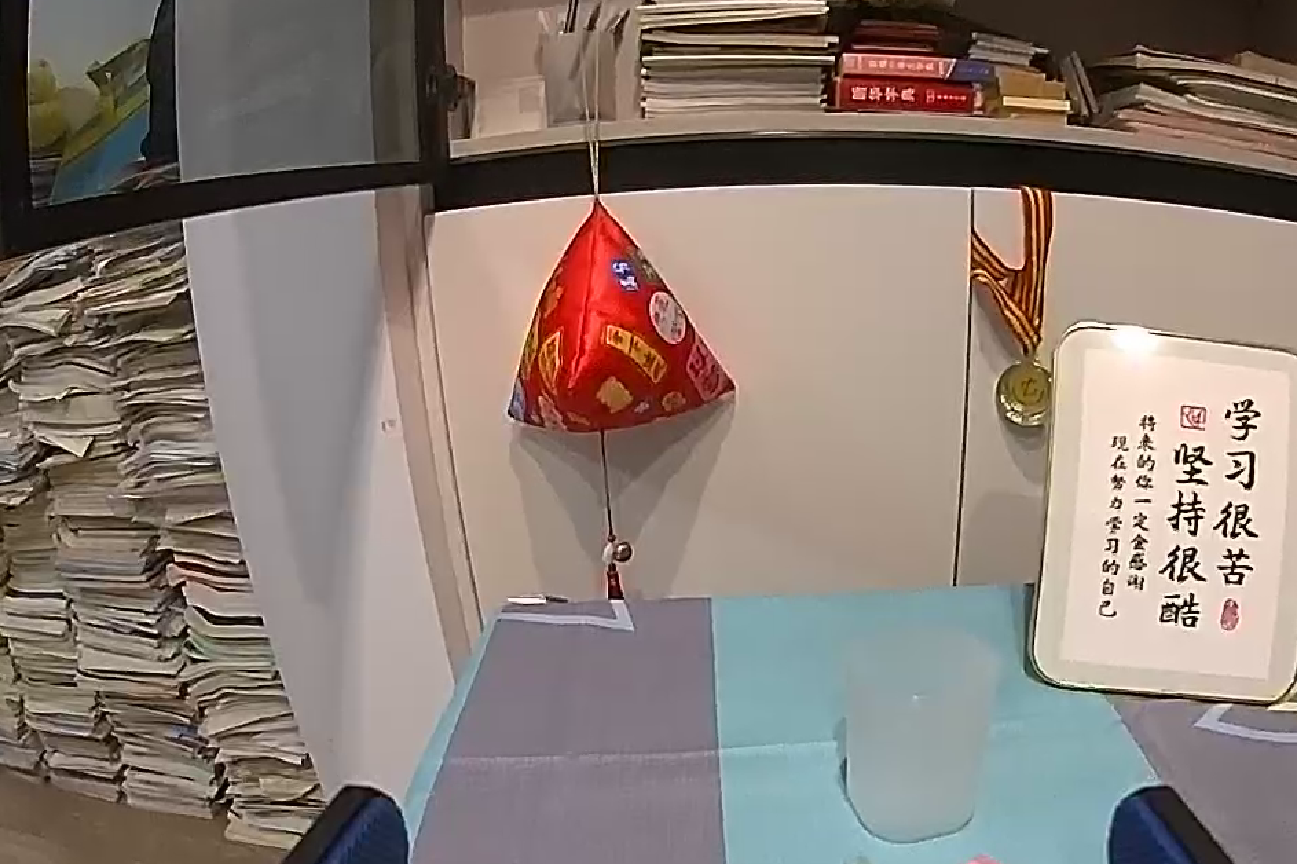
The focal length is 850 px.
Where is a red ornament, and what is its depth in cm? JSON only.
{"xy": [615, 344], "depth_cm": 63.9}
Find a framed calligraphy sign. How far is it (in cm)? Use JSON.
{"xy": [1179, 530], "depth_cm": 50.9}
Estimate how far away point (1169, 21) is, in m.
0.84
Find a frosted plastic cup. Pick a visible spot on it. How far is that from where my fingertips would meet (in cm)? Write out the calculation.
Where the fingertips would meet: at (768, 773), depth ≈ 13.1 cm
Frosted plastic cup: at (913, 736), depth ≈ 38.6 cm
Forward = object depth - fingertip depth = 38.6 - 13.1 = 25.5 cm
Right of the fingertips ≈ 6.8 cm
Down from the fingertips ≈ 5.1 cm
Distance = sqrt(forward^2 + right^2 + down^2) = sqrt(25.5^2 + 6.8^2 + 5.1^2) = 26.9 cm
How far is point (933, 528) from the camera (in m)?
0.86
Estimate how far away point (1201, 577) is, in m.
0.51
